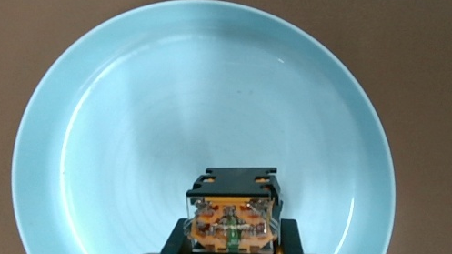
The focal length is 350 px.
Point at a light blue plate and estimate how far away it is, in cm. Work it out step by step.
Position in the image: (177, 88)
Edges: (16, 141), (384, 137)
Span in the image = sqrt((384 - 16)^2 + (141 - 137)^2) = 368 px
True span: about 17.5 cm
Depth = focal length * true span / span in the image = 350 * 17.5 / 368 = 16.6 cm
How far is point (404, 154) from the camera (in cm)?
18.0
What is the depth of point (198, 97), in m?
0.18
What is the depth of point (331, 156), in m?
0.18
